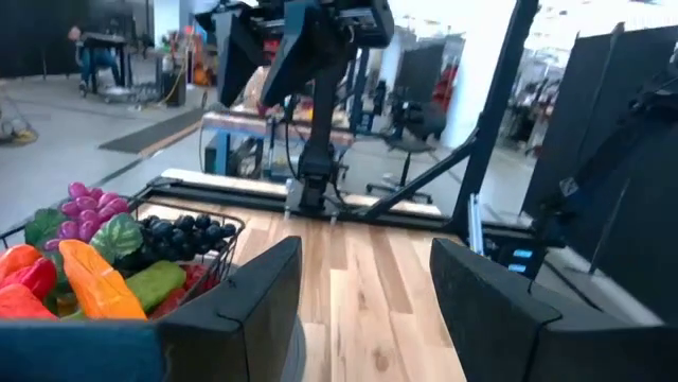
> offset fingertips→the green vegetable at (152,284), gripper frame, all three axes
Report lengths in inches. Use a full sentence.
The hand-frame displacement from the fingertips to the green vegetable at (152,284) is 7.9in to the left, 5.8in down and 7.6in forward.
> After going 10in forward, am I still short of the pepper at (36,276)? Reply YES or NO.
NO
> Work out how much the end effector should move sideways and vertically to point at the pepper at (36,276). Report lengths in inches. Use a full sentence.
The in-plane displacement between the gripper axis and the pepper at (36,276) amounts to 10.4in to the left and 4.2in down.
